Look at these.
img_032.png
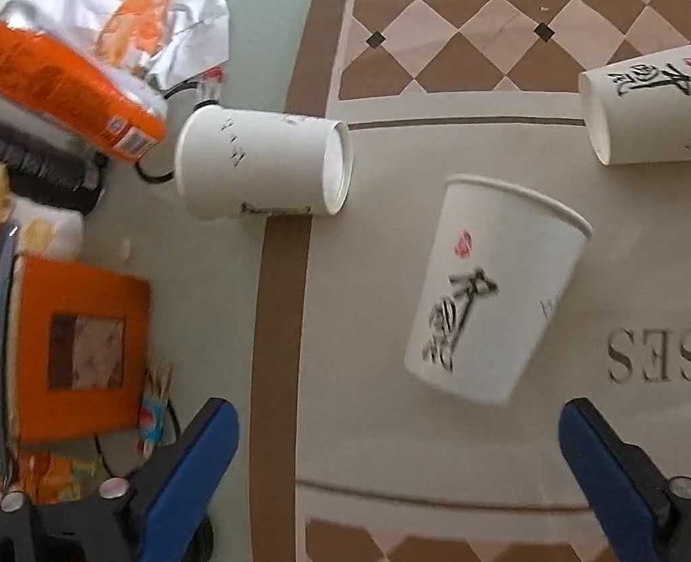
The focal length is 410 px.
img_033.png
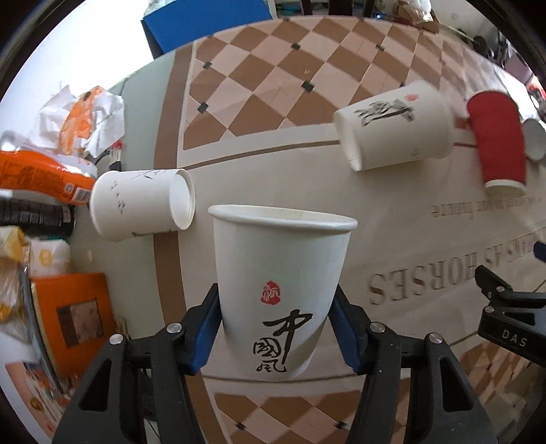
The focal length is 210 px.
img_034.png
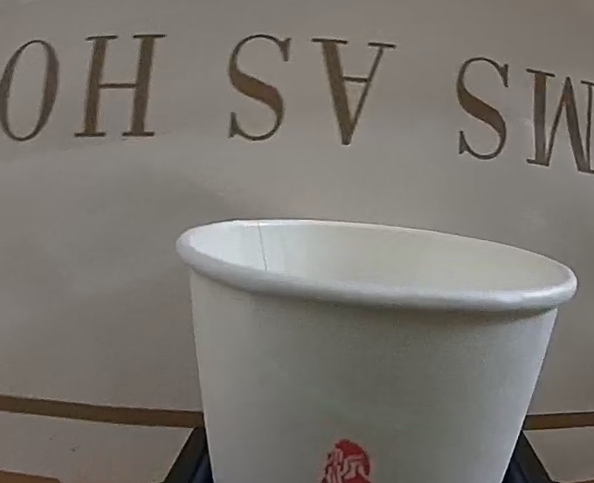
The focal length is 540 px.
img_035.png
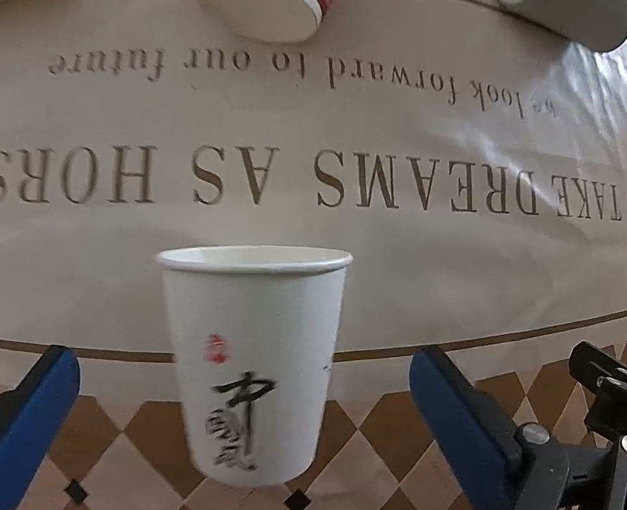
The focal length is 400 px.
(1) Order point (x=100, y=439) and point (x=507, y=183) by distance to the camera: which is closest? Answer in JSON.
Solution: {"answer": "point (x=100, y=439)"}
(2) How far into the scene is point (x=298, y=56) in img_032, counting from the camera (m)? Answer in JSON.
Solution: {"answer_m": 0.292}
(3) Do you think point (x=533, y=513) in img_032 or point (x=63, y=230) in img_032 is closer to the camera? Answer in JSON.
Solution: {"answer": "point (x=533, y=513) in img_032"}
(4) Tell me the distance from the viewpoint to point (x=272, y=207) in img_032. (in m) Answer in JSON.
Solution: {"answer_m": 0.228}
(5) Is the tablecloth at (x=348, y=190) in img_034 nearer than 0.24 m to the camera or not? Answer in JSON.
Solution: {"answer": true}
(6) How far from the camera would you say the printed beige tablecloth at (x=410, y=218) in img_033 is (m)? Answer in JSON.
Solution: {"answer_m": 0.168}
